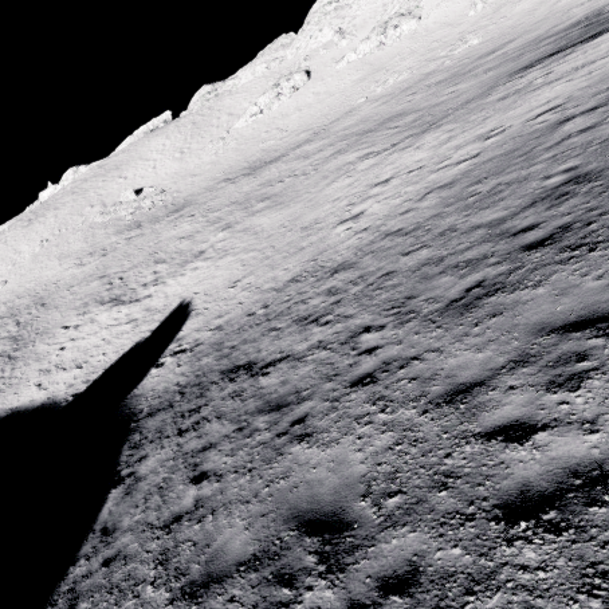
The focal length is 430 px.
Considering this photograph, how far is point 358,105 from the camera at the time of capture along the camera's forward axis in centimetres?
4993

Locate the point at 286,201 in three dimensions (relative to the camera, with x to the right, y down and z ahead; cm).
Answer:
(-128, -724, 3150)

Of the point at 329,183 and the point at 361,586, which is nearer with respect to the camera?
the point at 361,586

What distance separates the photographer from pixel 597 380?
4508 mm

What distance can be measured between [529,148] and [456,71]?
104 feet

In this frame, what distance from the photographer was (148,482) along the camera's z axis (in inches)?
380

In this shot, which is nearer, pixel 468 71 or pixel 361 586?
pixel 361 586

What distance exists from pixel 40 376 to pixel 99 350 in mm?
4531

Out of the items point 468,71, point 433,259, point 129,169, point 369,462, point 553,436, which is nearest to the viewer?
point 553,436

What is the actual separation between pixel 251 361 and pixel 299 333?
1821 mm

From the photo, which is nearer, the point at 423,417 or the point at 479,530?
the point at 479,530

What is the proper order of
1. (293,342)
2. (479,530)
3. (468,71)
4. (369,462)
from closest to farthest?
1. (479,530)
2. (369,462)
3. (293,342)
4. (468,71)

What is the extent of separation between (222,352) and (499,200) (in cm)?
1060

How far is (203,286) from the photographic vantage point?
27.2 metres

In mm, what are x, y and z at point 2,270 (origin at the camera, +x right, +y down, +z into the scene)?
(-40645, -4386, 58667)

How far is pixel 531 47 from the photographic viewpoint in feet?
105

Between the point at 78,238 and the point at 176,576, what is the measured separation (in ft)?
191

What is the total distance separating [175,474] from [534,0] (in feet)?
180

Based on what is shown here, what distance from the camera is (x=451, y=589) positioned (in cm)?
339

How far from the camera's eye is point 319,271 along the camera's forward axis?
56.4 feet

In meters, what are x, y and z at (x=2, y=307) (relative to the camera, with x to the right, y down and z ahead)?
(-34.07, 0.54, 48.83)

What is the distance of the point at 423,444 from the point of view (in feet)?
17.2

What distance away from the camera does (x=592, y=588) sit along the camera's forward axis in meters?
2.84
